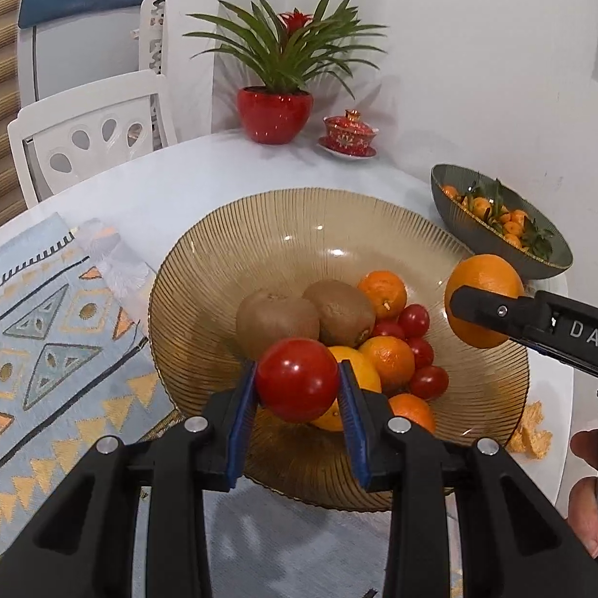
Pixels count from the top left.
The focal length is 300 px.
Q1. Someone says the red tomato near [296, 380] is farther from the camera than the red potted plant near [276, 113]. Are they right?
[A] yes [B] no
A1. B

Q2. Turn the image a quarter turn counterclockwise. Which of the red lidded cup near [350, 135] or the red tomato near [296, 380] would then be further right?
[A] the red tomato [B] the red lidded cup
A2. A

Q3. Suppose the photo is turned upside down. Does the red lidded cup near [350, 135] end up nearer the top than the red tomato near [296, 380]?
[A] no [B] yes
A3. A

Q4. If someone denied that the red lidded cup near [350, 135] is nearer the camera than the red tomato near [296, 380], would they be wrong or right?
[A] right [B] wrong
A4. A

